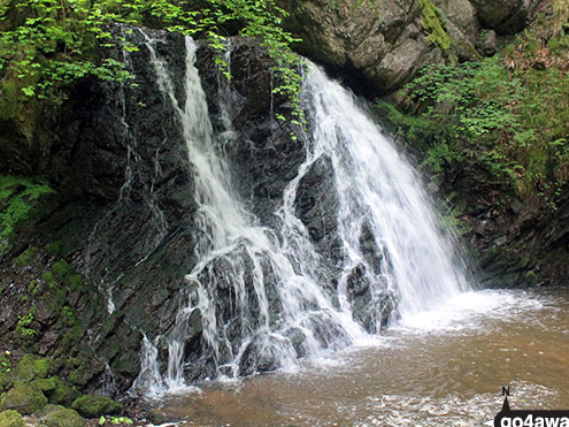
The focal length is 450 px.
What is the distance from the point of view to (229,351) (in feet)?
20.1

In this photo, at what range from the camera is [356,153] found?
920cm

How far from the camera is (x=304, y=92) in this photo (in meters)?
8.92

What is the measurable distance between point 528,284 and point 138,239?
8.11 metres

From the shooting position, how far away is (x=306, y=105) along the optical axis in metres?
8.86

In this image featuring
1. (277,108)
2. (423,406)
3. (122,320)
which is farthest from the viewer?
(277,108)

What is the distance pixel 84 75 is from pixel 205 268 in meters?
3.28

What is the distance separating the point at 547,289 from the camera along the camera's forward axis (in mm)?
9755

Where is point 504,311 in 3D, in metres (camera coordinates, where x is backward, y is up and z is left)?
(-8.10, -1.67, -3.75)

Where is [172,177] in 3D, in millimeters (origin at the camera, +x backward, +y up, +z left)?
(-7080, 565, 1766)

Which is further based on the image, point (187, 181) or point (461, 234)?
point (461, 234)

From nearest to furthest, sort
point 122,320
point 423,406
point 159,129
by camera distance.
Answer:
point 423,406 → point 122,320 → point 159,129

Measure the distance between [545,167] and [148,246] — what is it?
8.55m

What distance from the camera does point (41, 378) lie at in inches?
190

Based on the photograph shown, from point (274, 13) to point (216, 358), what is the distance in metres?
7.08

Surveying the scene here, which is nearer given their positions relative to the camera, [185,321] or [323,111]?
[185,321]

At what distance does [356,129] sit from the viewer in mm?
9590

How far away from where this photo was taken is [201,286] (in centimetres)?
655

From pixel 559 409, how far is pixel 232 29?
822cm

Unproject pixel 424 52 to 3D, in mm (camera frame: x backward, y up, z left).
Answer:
(-10865, 3815, -3305)

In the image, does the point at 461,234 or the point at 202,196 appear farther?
the point at 461,234

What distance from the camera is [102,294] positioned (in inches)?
239

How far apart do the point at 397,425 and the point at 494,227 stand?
6731 millimetres
